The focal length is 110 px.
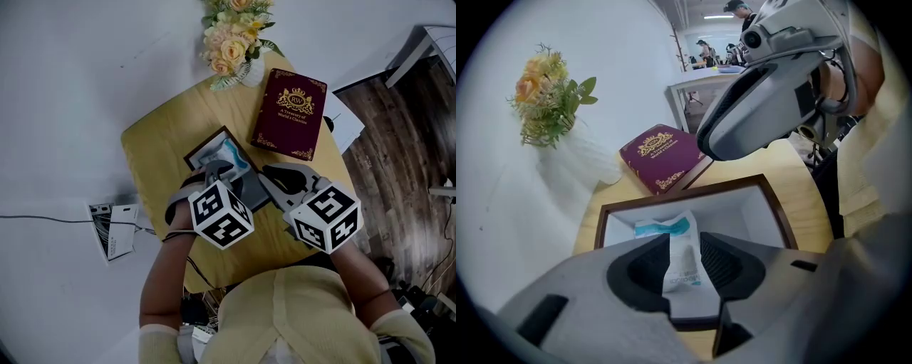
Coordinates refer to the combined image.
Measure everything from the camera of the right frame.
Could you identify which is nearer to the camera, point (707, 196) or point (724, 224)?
point (707, 196)

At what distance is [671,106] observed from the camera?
1013mm

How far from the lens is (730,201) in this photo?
0.133 m

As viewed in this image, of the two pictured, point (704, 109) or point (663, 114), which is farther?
point (704, 109)

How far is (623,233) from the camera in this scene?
0.433 ft

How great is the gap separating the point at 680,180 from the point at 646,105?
638mm

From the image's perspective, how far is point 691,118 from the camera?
5.672 ft

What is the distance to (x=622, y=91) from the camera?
35.5 cm

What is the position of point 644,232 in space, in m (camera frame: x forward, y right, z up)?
(0.146, -0.059, -0.077)

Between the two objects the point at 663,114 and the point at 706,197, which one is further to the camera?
the point at 663,114

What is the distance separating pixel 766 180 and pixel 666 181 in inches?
5.70

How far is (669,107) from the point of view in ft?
3.195

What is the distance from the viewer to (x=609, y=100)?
0.980 feet

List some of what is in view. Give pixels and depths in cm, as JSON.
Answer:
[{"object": "packet", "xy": [682, 248], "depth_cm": 13.0}]

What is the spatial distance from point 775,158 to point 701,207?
25.6 centimetres

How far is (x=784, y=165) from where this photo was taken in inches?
8.40

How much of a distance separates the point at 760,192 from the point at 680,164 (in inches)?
5.46

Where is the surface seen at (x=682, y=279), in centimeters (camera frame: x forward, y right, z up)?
(10.8, -0.3, -12.5)
